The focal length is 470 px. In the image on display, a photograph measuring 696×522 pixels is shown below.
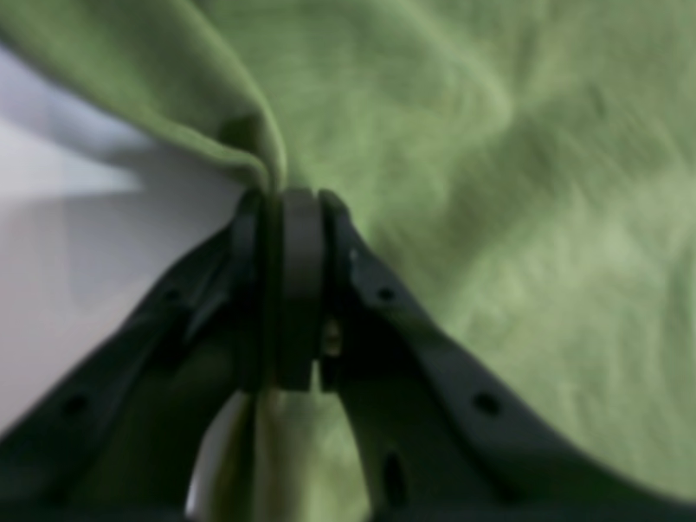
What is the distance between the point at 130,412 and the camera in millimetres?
60

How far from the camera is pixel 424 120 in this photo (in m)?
0.15

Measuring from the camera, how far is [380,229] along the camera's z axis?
0.14 meters

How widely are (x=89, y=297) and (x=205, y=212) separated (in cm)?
3.4

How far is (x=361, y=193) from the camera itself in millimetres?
138

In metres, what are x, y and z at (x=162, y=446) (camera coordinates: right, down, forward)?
(-0.029, 0.029, 0.072)

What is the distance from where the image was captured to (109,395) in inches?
2.33

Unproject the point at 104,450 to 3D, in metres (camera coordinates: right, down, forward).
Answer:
(-0.029, 0.023, 0.053)

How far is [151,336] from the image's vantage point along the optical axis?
0.07 meters

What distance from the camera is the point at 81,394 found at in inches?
2.33

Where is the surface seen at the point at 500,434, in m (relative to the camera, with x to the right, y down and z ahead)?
(0.018, 0.021, 0.061)

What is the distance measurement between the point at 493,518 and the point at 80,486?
4.2cm

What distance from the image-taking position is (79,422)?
5.5 centimetres

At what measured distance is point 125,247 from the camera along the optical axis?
0.358 feet

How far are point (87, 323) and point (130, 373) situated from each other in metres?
0.05

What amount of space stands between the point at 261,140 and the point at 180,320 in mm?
57
